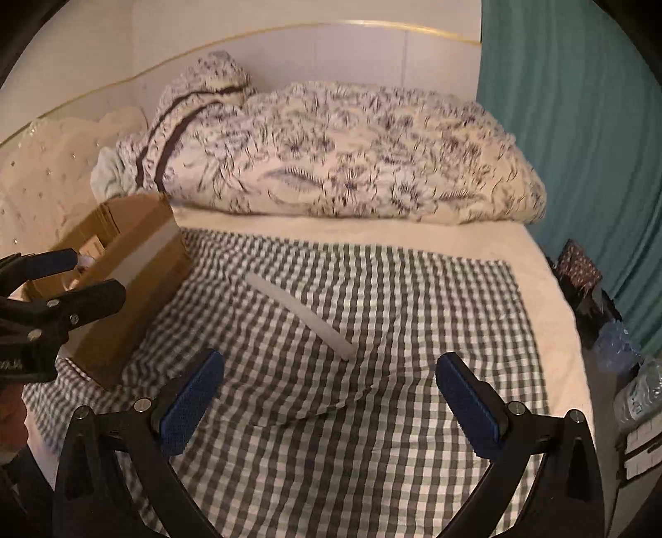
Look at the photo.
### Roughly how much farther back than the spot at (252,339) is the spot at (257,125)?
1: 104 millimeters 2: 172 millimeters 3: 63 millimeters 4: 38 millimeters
2: 172 millimeters

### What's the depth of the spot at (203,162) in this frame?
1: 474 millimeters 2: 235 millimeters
1: 474 millimeters

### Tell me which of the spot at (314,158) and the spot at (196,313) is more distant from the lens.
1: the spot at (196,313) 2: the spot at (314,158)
2: the spot at (314,158)

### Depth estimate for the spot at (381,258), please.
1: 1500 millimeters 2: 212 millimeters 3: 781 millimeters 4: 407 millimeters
4: 407 millimeters

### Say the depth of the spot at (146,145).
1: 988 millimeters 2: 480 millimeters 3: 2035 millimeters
2: 480 millimeters

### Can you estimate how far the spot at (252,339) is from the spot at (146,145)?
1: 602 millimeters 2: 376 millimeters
1: 602 millimeters

